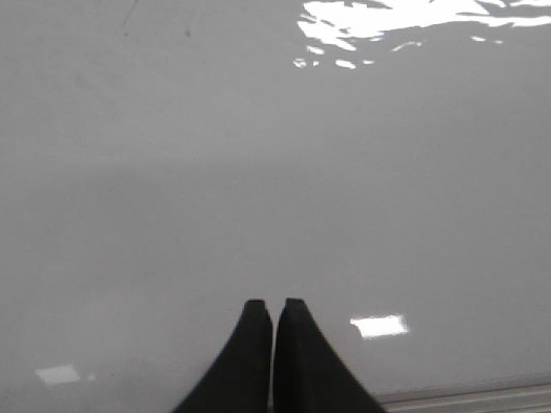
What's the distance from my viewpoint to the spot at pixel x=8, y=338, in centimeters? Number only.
15.8

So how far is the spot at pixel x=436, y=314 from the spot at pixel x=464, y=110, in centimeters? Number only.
6.0

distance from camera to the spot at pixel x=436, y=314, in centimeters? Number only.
14.8

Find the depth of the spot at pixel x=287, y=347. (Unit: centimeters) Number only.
9.3

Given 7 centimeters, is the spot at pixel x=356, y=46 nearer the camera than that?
No

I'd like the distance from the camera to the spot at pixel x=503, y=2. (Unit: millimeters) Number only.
154

